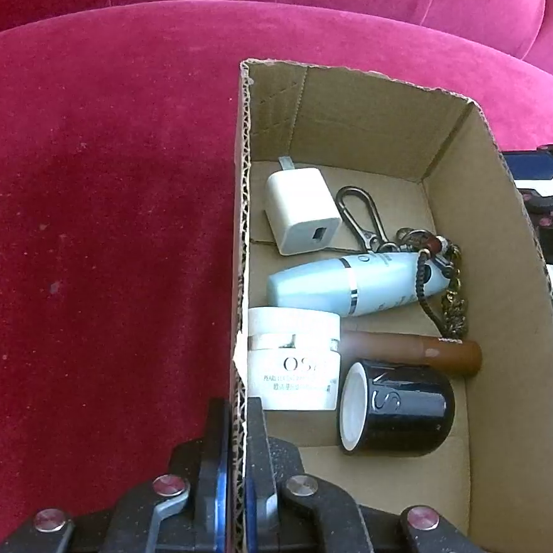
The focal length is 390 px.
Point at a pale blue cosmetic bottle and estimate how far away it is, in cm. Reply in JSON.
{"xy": [341, 284], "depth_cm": 15.0}
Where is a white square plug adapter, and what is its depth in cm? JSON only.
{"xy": [300, 211], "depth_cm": 15.6}
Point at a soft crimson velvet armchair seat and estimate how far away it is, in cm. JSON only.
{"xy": [6, 265], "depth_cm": 17.2}
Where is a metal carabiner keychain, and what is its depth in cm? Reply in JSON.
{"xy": [363, 218], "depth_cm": 18.6}
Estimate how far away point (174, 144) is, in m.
0.21
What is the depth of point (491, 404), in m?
0.14
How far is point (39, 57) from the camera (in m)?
0.25
